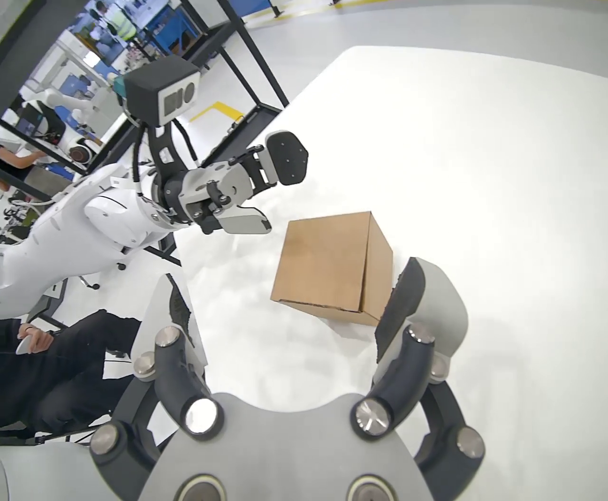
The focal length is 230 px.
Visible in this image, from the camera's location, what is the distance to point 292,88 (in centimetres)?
176.4

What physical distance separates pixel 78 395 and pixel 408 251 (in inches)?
38.33

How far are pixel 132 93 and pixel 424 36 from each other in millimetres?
1939

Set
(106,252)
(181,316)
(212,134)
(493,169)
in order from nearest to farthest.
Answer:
(181,316), (493,169), (106,252), (212,134)

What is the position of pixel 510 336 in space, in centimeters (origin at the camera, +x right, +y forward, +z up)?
(17.8, 17.4, -7.0)

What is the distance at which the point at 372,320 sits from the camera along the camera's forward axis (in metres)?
0.203

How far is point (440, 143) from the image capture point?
283 mm

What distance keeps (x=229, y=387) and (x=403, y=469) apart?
287 mm

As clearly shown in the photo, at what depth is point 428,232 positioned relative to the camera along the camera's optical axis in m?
0.244

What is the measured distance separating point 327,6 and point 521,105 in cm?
316.0

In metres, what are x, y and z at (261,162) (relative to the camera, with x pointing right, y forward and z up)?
(-0.036, 0.253, 0.096)

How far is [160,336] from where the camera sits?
3.10 inches

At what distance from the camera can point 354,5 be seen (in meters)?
2.003

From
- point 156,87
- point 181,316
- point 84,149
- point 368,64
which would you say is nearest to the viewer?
point 181,316

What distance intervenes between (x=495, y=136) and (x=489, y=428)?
29.7 cm

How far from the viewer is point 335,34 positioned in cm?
187.9

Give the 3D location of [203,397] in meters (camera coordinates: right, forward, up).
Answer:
(-0.024, 0.062, -0.040)

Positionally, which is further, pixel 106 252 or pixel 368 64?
pixel 368 64

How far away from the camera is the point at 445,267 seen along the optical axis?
221mm

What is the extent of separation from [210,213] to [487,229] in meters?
0.274

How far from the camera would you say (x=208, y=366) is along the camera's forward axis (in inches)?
12.62

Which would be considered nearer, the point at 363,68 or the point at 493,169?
the point at 493,169

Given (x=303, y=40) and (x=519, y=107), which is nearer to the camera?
(x=519, y=107)
